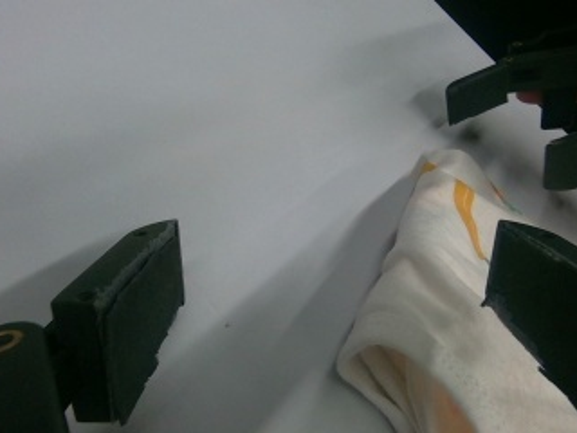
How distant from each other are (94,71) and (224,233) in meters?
0.07

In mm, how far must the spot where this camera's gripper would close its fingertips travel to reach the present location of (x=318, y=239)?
33

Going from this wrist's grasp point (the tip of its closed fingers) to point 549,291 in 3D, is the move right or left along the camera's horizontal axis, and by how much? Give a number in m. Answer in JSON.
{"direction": "right", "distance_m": 0.038}

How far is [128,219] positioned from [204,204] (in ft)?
0.08

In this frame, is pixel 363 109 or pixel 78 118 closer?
pixel 78 118

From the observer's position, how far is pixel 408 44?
0.931ft

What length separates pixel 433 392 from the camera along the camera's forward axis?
100 millimetres

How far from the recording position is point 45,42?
13.3 centimetres

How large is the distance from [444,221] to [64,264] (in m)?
0.12

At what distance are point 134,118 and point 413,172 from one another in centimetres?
13.5

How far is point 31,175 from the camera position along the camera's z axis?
0.11 meters

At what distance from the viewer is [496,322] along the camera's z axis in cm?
10.6

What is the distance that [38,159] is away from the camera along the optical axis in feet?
0.37

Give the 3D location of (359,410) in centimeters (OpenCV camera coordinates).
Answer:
(2.2, 5.9, 11.8)

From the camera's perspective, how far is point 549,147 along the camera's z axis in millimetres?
163

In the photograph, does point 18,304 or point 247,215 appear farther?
point 247,215

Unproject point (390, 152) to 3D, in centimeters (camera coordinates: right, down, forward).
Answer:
(5.2, -3.3, 19.8)

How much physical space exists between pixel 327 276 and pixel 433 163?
97 millimetres

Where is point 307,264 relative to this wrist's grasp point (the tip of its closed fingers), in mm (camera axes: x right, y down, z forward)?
(-7, 9, 25)

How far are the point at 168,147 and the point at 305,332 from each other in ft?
0.25

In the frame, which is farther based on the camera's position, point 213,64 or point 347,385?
point 213,64

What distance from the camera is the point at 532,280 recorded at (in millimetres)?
79

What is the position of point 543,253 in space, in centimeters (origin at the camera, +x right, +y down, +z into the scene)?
(5.1, 0.7, 7.7)

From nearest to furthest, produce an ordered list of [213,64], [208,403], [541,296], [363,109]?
[541,296] < [208,403] < [213,64] < [363,109]

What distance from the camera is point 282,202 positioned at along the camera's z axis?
0.482 feet

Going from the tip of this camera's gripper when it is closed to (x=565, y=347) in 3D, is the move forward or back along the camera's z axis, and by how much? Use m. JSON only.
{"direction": "back", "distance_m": 0.043}

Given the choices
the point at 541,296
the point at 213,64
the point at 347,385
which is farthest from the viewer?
the point at 213,64
